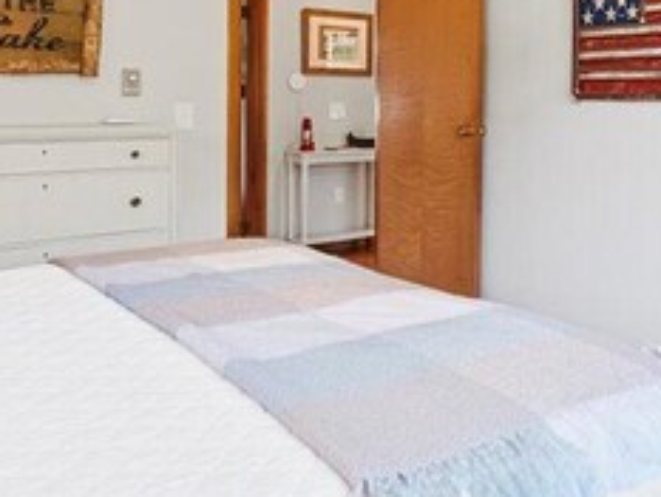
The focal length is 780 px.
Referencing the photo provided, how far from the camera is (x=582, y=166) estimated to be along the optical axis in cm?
308

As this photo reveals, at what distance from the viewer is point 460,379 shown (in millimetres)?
1172

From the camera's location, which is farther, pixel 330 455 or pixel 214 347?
pixel 214 347

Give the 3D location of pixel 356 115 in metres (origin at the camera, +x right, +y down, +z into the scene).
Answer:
(0.21, -1.03, 6.05)

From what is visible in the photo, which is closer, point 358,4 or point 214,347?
point 214,347

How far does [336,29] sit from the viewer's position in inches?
228

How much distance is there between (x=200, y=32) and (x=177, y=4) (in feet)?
0.51

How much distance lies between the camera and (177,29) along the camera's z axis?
11.9ft

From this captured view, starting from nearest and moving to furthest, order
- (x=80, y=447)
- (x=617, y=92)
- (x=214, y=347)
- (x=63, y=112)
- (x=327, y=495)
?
1. (x=327, y=495)
2. (x=80, y=447)
3. (x=214, y=347)
4. (x=617, y=92)
5. (x=63, y=112)

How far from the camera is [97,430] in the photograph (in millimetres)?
1133

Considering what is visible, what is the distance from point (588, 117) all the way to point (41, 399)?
236 cm

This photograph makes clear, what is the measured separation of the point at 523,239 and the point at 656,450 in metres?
2.49

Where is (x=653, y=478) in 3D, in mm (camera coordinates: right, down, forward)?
(425, 303, 1015)

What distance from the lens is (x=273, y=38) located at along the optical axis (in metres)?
5.58

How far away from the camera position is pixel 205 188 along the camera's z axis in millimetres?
3804

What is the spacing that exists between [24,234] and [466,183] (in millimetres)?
1736

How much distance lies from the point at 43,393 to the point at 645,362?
876 mm

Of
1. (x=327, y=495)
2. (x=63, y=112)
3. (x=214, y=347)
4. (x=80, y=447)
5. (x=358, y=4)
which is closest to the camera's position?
(x=327, y=495)

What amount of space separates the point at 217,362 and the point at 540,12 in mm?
2439

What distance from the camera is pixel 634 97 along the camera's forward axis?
2.76 meters

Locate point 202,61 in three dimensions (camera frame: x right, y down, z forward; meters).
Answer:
(-0.55, -0.86, 3.72)

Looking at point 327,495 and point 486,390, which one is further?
point 486,390

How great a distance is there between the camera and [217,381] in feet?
4.14
